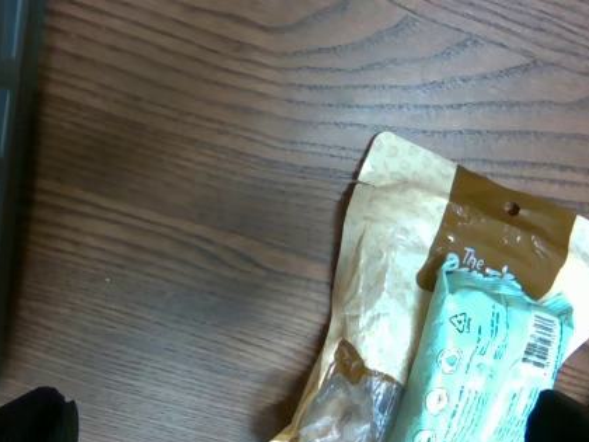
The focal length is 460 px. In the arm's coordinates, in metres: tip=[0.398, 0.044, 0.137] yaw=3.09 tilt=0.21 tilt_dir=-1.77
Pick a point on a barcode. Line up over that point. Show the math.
Barcode: at (543, 337)
Spot straight below the gripper: (276, 249)
Offset right in the image ≈ 0.126 m
Offset up in the image ≈ -0.033 m
Image right, in the arm's axes = (cos(yaw), sin(yaw)) = (cos(3.09), sin(3.09)) = (-0.999, 0.052)
Image up, in the arm's axes = (-sin(yaw), cos(yaw)) = (-0.052, -0.999)
Move = offset right * image right + offset up * image up = 0.126 * (-0.999, 0.052) + (-0.033) * (-0.052, -0.999) = (-0.124, 0.040) m
New position = tip + move = (0.398, 0.044) + (-0.124, 0.040) = (0.274, 0.084) m
Distance to move = sqrt((-0.124)^2 + 0.040^2) = 0.130 m
Lined up before the move (within 0.02 m)? 0.130 >= 0.02, so no
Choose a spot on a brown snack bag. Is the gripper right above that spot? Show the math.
Brown snack bag: at (398, 281)
Spot straight below the gripper: (276, 249)
Offset right in the image ≈ 0.056 m
Offset up in the image ≈ -0.008 m
Image right, in the arm's axes = (cos(yaw), sin(yaw)) = (cos(3.09), sin(3.09)) = (-0.999, 0.052)
Image up, in the arm's axes = (-sin(yaw), cos(yaw)) = (-0.052, -0.999)
Move = offset right * image right + offset up * image up = 0.056 * (-0.999, 0.052) + (-0.008) * (-0.052, -0.999) = (-0.056, 0.011) m
New position = tip + move = (0.398, 0.044) + (-0.056, 0.011) = (0.342, 0.055) m
Distance to move = sqrt((-0.056)^2 + 0.011^2) = 0.057 m
Lined up (within 0.02 m)? 0.057 >= 0.02, so no
